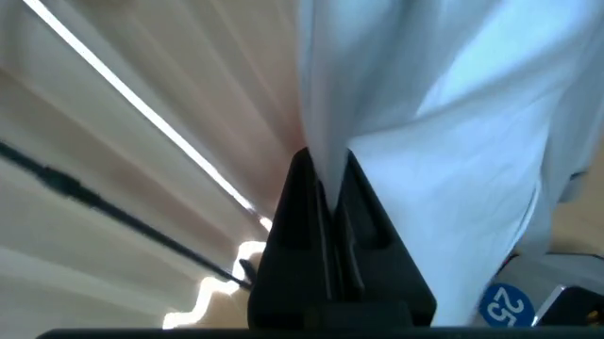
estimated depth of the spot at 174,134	71 cm.
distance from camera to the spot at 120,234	82 cm.
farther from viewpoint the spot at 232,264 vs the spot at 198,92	The spot at 232,264.
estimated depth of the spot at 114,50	54 cm.
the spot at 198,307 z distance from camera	115 cm.
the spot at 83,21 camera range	49 cm.
